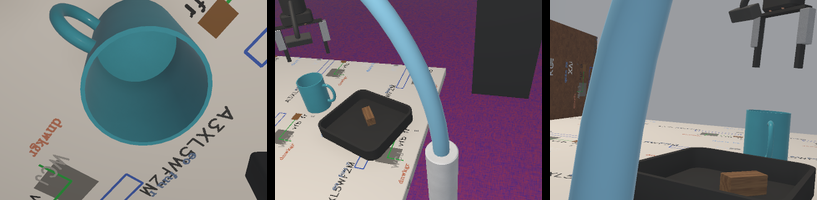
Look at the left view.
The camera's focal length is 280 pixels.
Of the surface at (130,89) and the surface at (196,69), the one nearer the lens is the surface at (196,69).
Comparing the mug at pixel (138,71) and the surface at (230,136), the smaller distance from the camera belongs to the mug at pixel (138,71).
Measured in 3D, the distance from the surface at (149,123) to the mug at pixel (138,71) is 0.084 m.
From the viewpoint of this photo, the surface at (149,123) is 0.225 m away.
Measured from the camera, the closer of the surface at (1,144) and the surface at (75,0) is the surface at (75,0).
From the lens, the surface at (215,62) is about 0.297 m away.
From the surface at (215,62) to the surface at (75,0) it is 0.154 m.
